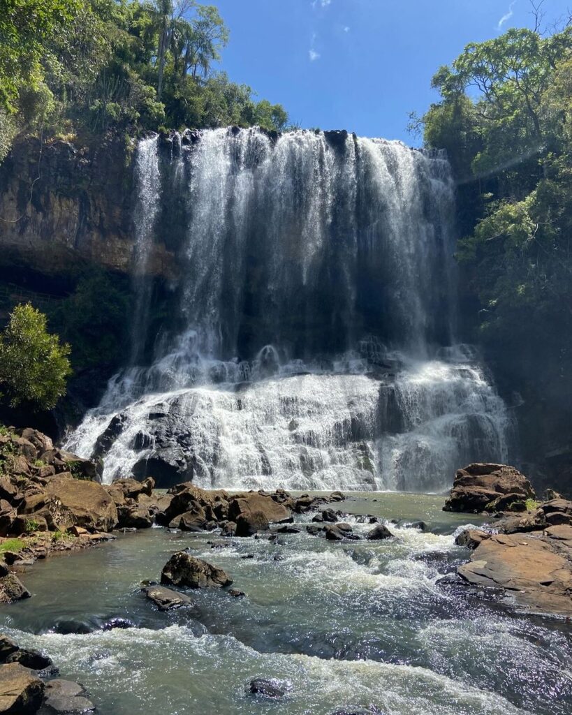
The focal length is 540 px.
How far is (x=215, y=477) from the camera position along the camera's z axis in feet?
81.7

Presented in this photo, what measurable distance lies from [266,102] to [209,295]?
27659mm

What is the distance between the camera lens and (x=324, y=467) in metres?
26.0

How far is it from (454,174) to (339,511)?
107 feet

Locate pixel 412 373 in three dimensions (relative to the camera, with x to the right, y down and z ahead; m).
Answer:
(7.60, 0.99, 32.38)

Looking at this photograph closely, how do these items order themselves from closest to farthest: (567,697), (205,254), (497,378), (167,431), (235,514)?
(567,697), (235,514), (167,431), (497,378), (205,254)

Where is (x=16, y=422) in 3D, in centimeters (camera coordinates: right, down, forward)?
(-1319, 320, 2636)

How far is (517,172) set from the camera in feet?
121

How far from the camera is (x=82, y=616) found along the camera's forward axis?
280 inches

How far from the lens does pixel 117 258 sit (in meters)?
37.3

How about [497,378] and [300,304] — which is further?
[300,304]

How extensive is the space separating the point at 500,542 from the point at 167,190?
3419 centimetres

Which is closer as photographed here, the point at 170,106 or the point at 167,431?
the point at 167,431

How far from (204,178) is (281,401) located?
18.7 m

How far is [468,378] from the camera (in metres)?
30.9

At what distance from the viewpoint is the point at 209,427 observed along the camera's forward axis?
88.4ft

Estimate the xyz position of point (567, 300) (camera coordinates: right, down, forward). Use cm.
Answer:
(1577, -319, 3019)

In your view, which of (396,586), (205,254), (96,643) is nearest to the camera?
(96,643)

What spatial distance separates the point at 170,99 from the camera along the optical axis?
45.3 m

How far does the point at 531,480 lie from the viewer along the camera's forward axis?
26.5 m

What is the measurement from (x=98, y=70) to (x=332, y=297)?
22.8 meters

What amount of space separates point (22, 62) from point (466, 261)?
27.4 metres

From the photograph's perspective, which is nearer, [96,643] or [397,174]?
[96,643]
